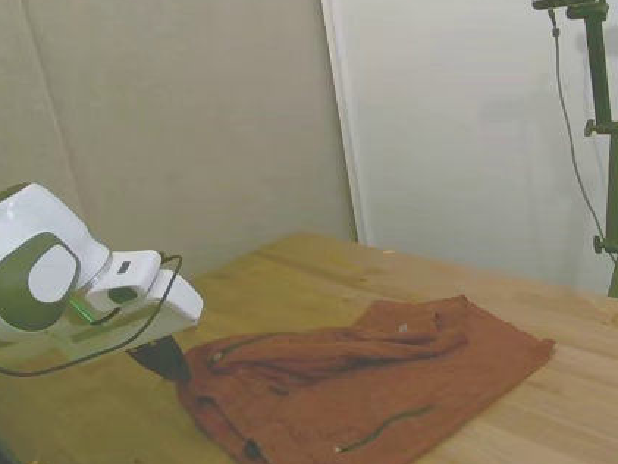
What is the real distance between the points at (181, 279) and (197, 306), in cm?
4.0
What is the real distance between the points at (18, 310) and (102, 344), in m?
0.21
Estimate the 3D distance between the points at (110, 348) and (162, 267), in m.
0.14
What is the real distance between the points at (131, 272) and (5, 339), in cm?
14.2
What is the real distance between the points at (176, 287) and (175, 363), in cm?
13.5
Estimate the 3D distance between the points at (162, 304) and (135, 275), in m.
0.05
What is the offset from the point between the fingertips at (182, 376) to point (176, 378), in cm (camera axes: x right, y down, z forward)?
-0.6, 0.0, -0.6
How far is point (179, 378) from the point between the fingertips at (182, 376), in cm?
1.5
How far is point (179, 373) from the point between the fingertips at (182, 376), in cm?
2.3
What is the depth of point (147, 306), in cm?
71.7
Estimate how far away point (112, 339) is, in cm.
74.6
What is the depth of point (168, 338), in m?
0.78
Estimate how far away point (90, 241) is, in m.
0.69
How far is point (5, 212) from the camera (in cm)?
61.4
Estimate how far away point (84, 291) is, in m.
0.68
